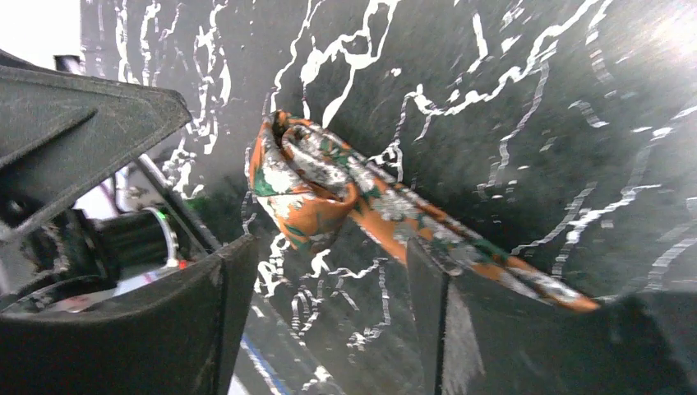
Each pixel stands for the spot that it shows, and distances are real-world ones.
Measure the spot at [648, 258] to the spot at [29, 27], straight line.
24.4 in
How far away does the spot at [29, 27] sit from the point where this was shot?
16.7 in
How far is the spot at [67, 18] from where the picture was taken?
16.8 in
